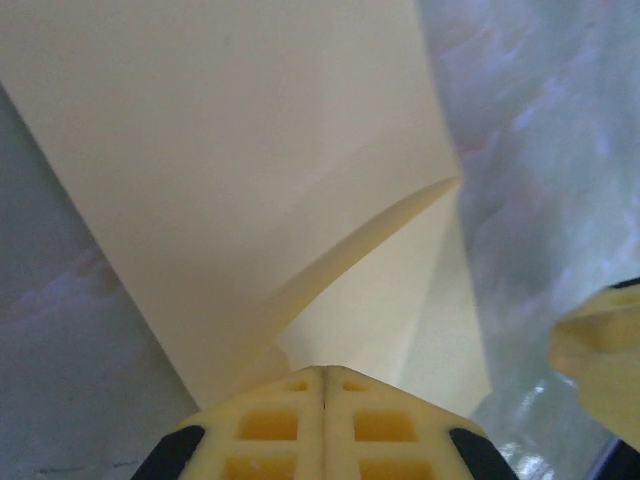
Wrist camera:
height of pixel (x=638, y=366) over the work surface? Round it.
~6 centimeters
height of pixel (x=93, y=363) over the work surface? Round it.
~0 centimeters
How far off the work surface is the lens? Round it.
~8 centimeters
